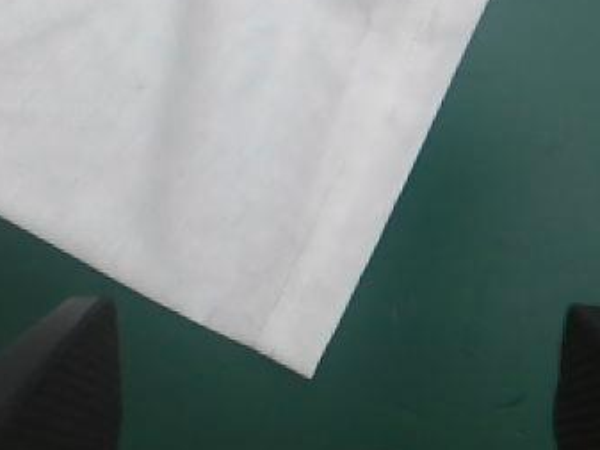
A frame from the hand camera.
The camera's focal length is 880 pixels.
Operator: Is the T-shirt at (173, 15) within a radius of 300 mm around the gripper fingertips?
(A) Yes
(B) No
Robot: (A)
